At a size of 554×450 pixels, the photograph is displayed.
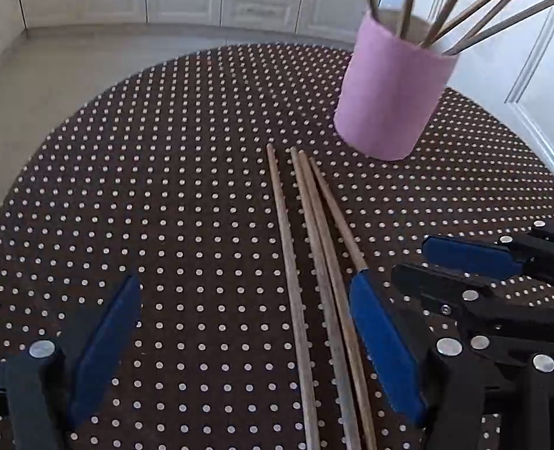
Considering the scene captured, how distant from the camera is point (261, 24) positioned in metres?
1.630

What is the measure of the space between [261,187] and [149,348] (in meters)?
0.134

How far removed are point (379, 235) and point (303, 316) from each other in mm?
86

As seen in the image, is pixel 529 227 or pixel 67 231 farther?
pixel 529 227

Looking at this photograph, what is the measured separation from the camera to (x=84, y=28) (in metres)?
1.546

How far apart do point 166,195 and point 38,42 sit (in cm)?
199.0

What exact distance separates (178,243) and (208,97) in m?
0.154

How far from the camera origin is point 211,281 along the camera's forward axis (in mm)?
207

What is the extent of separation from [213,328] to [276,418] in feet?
0.200

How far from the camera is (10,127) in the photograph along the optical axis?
1095 millimetres

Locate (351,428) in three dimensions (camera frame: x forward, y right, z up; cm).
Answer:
(16.3, 4.0, -10.7)

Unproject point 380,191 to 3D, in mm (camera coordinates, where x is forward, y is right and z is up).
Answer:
(270, 80, 24)

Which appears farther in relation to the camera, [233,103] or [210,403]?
[233,103]

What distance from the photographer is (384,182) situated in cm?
27.7

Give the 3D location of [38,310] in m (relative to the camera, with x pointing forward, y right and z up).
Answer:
(0.173, -0.138, -0.055)

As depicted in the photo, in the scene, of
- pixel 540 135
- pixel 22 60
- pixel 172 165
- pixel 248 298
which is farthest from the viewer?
pixel 22 60

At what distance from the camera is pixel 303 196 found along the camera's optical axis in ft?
0.822

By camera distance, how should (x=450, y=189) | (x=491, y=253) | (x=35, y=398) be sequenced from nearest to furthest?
(x=35, y=398), (x=491, y=253), (x=450, y=189)

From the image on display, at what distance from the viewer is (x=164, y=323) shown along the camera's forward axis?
0.615ft

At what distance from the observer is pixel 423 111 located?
0.254 meters

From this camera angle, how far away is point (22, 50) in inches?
55.37

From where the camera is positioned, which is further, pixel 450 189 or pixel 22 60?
pixel 22 60

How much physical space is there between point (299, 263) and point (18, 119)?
1.448 metres
